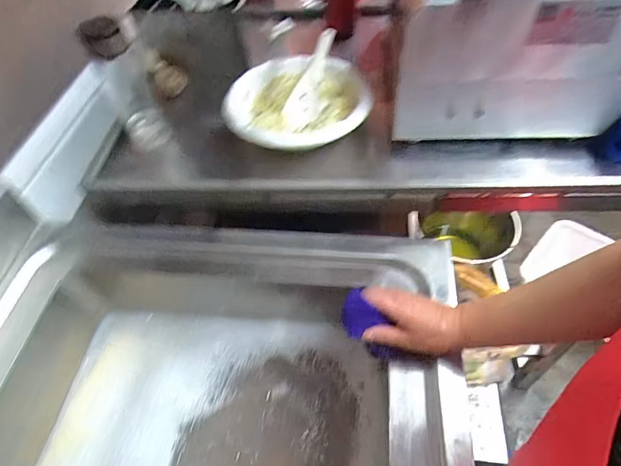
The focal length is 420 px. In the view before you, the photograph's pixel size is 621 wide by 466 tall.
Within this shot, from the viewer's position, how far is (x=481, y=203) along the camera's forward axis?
62.7cm

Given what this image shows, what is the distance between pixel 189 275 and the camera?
25.35 inches

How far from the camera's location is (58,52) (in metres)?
1.02

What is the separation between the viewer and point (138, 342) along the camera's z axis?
72.4 centimetres

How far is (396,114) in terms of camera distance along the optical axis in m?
0.63

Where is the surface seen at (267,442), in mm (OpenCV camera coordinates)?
(-64, 313, 620)

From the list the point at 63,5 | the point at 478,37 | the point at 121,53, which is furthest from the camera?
the point at 63,5

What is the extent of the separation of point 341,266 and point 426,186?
17.0 centimetres

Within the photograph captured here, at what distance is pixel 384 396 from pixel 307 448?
0.454ft

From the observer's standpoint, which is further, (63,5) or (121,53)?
(63,5)

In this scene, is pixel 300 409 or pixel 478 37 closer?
pixel 478 37

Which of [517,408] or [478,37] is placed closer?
[478,37]

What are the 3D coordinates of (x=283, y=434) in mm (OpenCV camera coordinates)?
(-41, 302, 625)

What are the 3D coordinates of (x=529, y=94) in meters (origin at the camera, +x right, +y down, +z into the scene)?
(0.310, -0.197, 0.590)

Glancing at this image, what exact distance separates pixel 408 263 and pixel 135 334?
48.8 cm

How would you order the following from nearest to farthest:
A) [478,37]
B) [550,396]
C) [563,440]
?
[563,440]
[478,37]
[550,396]

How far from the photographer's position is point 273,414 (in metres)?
0.64

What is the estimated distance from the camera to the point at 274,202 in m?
0.66

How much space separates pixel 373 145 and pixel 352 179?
82 mm

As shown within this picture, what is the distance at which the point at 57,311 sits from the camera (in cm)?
69.8

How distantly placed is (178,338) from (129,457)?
0.18 m

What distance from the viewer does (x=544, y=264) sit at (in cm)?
131.1

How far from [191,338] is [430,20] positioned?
0.60 m
